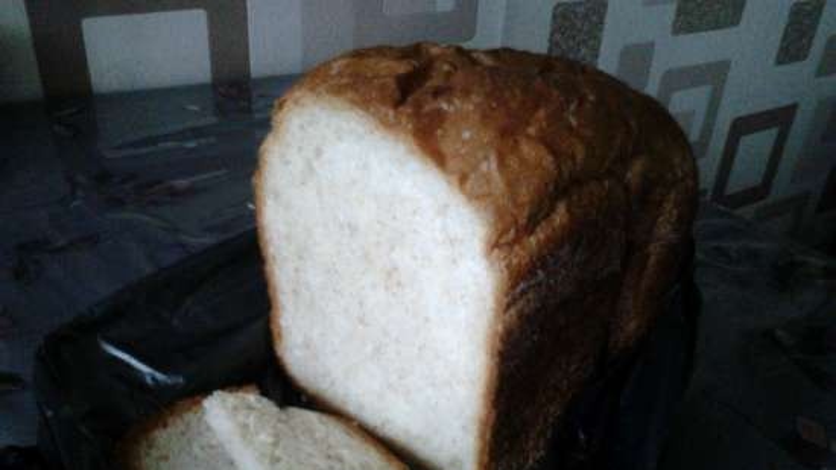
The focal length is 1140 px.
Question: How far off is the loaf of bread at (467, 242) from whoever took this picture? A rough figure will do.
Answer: approximately 39 centimetres

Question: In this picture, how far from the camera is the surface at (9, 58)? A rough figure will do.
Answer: approximately 58 centimetres

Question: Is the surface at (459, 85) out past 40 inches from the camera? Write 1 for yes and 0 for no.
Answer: 0

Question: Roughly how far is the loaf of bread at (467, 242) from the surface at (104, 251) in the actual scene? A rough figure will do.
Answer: approximately 20 centimetres

